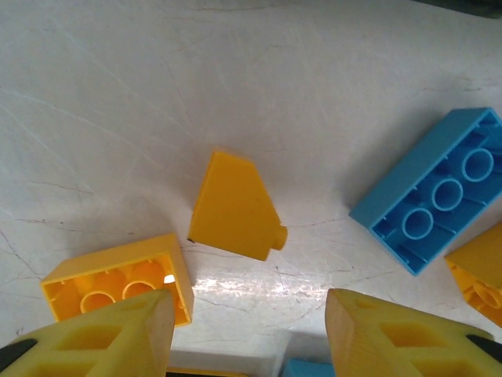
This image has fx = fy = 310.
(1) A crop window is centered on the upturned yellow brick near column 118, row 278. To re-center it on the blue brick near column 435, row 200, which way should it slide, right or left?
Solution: right
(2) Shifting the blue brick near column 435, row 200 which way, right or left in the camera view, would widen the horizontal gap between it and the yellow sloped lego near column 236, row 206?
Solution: right
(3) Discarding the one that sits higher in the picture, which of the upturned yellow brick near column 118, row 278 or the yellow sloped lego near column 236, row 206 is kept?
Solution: the upturned yellow brick
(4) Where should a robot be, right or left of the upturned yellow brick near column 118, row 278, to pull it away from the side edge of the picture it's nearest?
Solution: right
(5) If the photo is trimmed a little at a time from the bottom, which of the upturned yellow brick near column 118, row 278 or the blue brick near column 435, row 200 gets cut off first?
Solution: the upturned yellow brick
